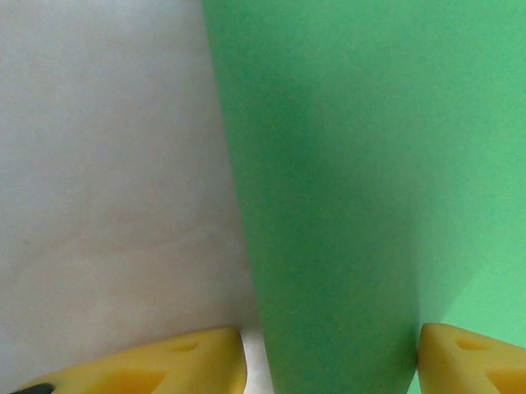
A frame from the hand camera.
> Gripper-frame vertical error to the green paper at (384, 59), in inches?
Shift 2.3 inches up.
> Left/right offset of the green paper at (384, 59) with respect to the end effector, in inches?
Close to 0.5 inches right.
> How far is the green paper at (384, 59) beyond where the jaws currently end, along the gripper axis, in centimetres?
The green paper at (384, 59) is 1.8 centimetres ahead.
